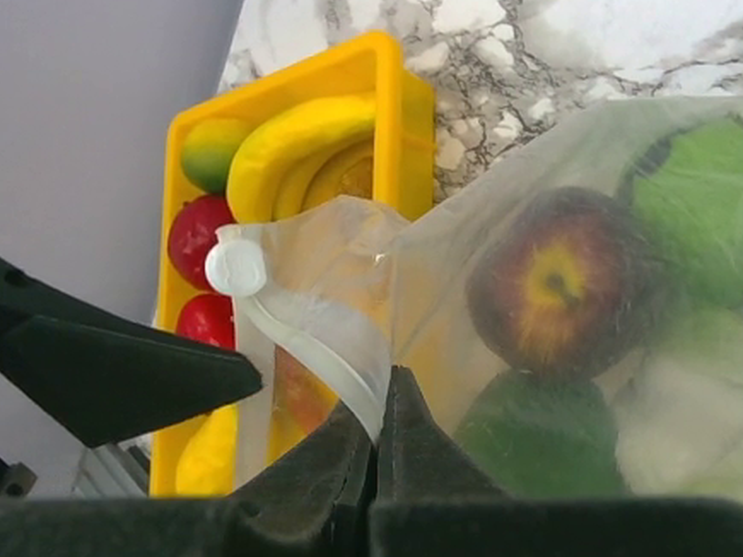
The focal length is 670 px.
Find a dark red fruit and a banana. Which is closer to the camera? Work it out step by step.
Dark red fruit: pixel (192, 236), depth ~ 50.5 cm
Banana: pixel (316, 127), depth ~ 42.8 cm
Compare the depths: 42.8 < 50.5
Answer: banana
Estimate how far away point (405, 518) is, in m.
0.033
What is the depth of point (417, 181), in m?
0.421
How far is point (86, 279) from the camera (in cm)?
65.4
